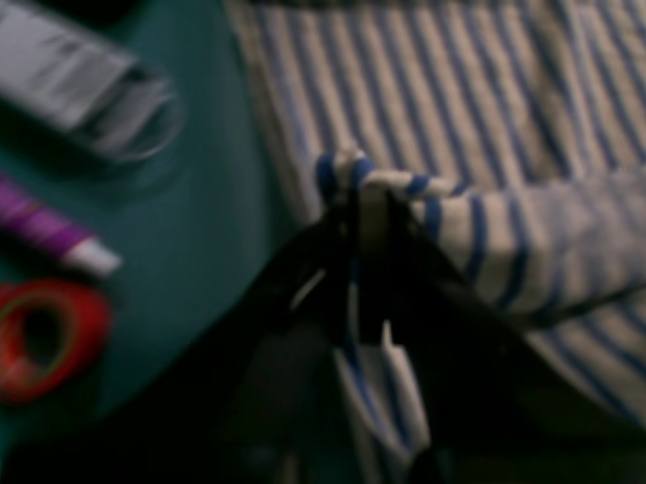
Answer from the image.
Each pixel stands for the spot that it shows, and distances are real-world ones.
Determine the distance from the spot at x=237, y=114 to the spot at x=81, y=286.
about 11.6 cm
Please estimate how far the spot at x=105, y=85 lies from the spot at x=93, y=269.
about 9.1 cm
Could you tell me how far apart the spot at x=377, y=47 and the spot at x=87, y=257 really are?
about 18.5 cm
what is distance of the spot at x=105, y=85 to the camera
about 19.6 cm
